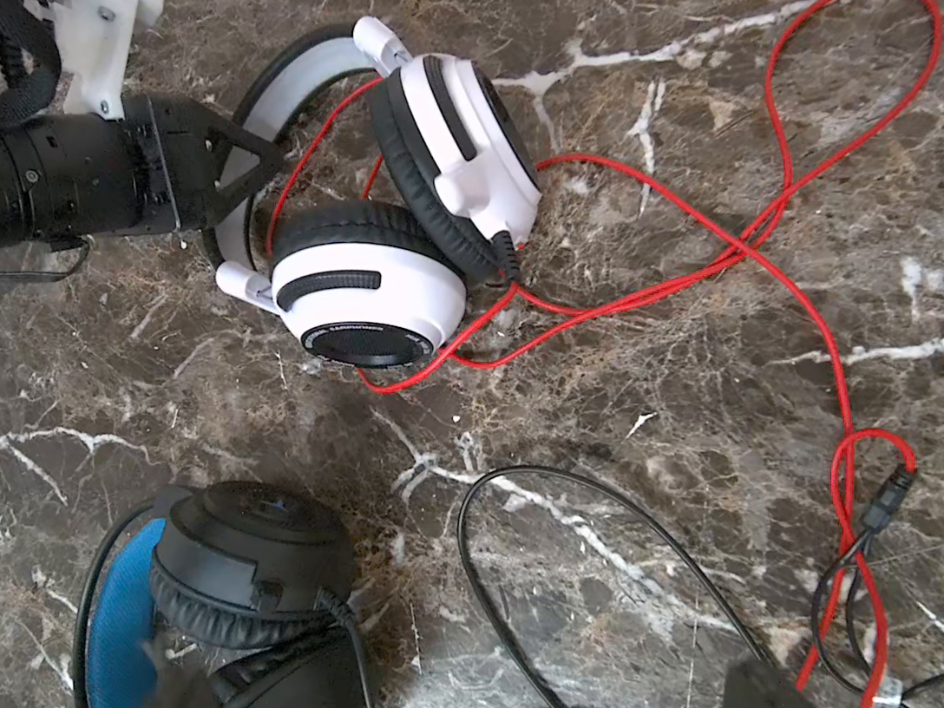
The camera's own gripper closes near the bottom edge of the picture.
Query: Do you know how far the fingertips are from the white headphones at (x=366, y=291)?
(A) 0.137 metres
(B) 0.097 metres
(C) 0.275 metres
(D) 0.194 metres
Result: (D) 0.194 metres
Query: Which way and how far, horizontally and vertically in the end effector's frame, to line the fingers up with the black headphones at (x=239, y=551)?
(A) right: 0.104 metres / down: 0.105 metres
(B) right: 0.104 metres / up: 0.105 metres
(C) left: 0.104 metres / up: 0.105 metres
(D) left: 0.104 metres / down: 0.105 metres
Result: (D) left: 0.104 metres / down: 0.105 metres
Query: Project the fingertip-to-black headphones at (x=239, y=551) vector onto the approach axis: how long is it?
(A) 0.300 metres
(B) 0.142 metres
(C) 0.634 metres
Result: (B) 0.142 metres
